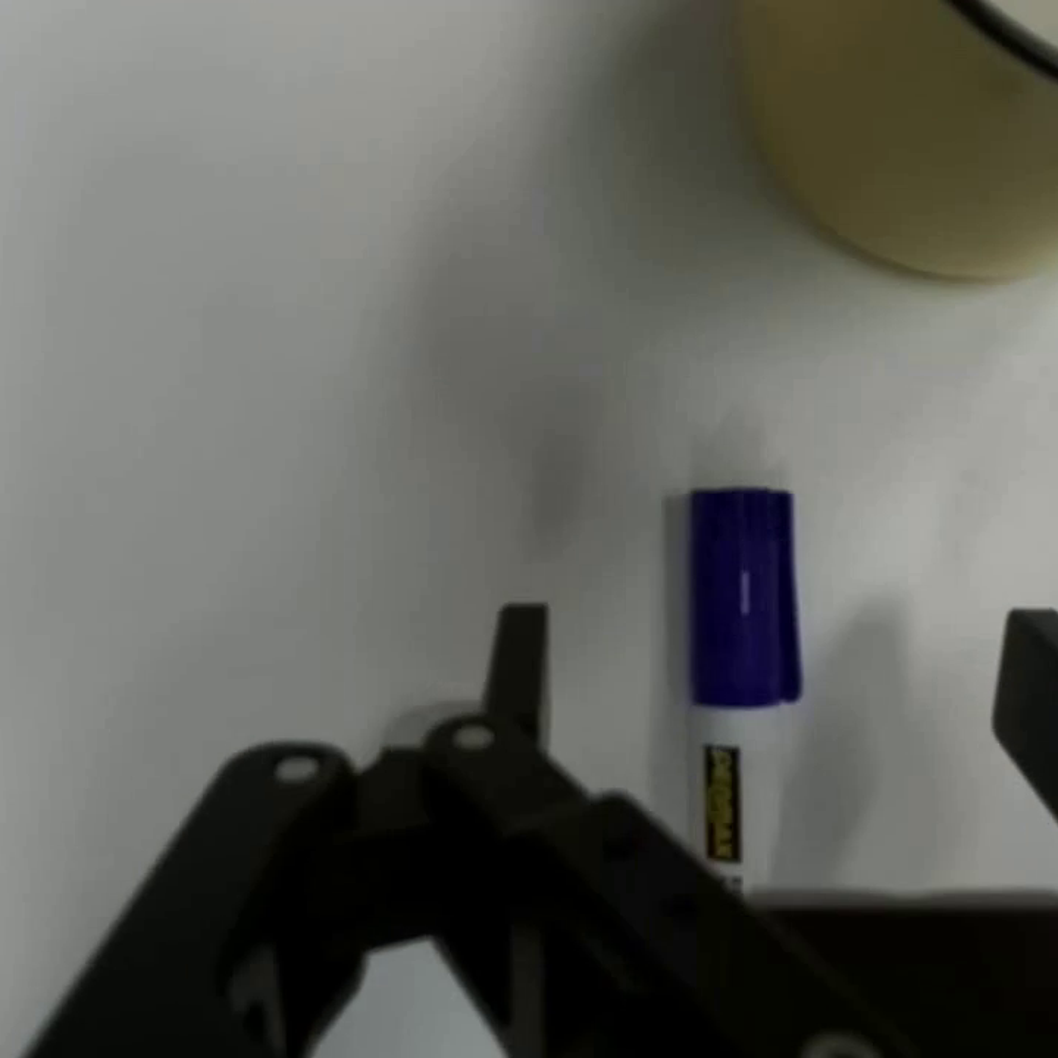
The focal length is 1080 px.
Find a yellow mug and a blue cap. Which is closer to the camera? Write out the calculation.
Yellow mug: at (986, 130), depth ≈ 12.8 cm
Blue cap: at (745, 626), depth ≈ 18.4 cm
Compare the depths: 12.8 < 18.4
Closer: yellow mug
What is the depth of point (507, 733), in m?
0.12
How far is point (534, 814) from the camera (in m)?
0.10
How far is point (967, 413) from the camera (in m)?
0.20
